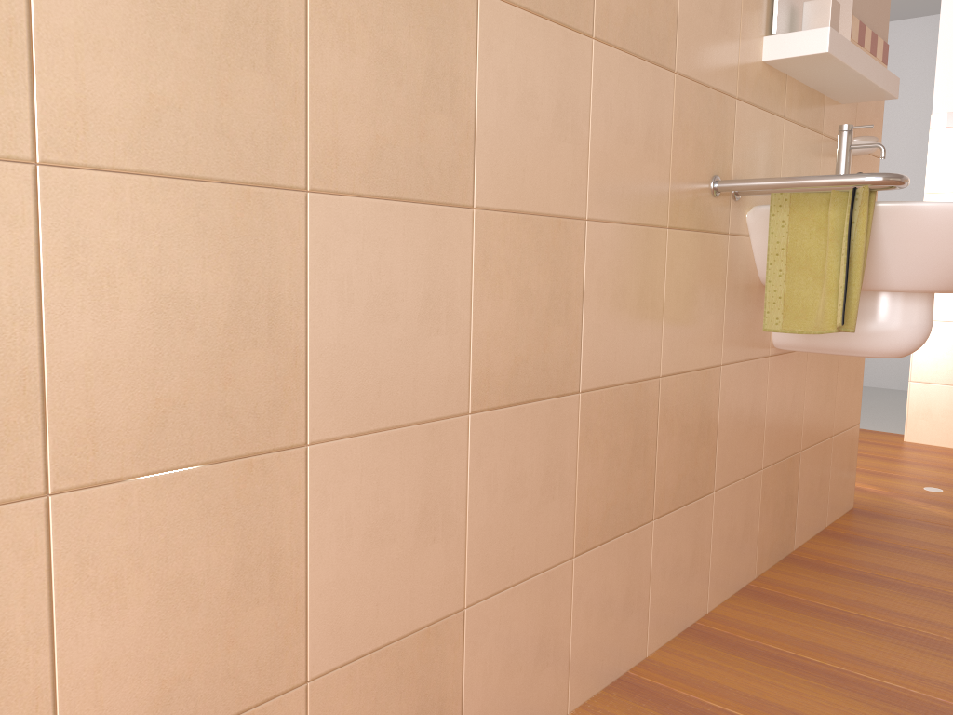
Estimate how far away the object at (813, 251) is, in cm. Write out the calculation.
Opposite edges: (820, 192), (820, 334)
Real size ≈ 27.3 cm
Size in pixels = 334 - 192 = 142 px
Focal length ≈ 830 px
Depth = focal length * real size / size in pixels = 830 * 27.3 / 142 = 159.6 cm
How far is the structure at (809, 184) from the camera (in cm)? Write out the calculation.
Opposite edges: (710, 188), (908, 184)
Real size ≈ 36.8 cm
Size in pixels = sqrt((908 - 710)^2 + (188 - 184)^2) = 198 px
Depth = focal length * real size / size in pixels = 830 * 36.8 / 198 = 154.3 cm
